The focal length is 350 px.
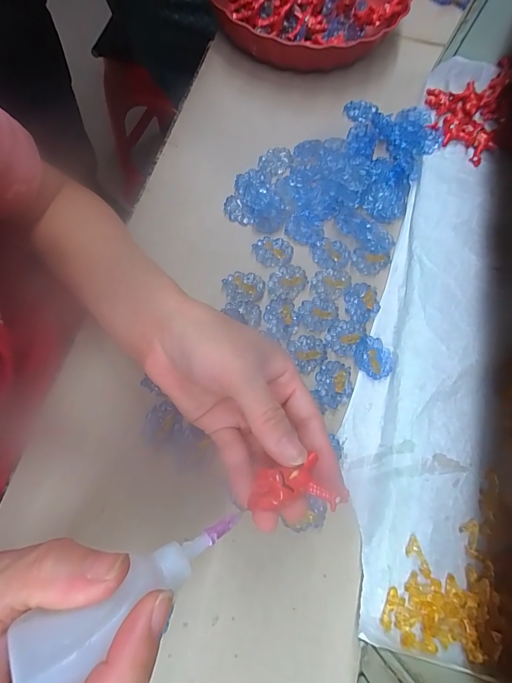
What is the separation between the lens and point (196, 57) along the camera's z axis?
0.604 m

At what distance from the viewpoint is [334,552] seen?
0.278 meters

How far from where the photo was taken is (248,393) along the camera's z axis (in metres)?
0.188

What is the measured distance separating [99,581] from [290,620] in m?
0.188

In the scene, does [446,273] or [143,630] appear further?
[446,273]

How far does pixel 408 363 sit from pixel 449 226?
144mm

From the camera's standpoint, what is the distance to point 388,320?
1.085ft

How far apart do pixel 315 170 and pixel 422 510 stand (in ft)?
1.040

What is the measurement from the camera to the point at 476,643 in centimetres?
25.2

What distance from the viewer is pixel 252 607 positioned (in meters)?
0.266

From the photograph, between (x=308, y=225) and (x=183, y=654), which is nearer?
(x=183, y=654)

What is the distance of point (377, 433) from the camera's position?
30.3 cm

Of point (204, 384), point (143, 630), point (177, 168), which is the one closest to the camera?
point (143, 630)

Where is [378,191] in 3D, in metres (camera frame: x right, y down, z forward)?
(0.122, -0.152, 0.348)

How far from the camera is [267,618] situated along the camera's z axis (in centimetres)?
26.5

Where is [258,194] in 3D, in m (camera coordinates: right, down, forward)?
(0.002, -0.146, 0.337)

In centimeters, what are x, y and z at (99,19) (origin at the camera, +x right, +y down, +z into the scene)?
(-30.7, -63.0, 63.2)

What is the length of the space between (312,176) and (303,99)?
0.415 ft

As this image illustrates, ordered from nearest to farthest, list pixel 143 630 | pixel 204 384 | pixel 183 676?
pixel 143 630, pixel 204 384, pixel 183 676

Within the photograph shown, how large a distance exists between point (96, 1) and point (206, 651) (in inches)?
37.76

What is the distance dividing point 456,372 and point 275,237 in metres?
0.198

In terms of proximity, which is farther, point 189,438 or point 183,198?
point 183,198

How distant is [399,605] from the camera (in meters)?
0.261
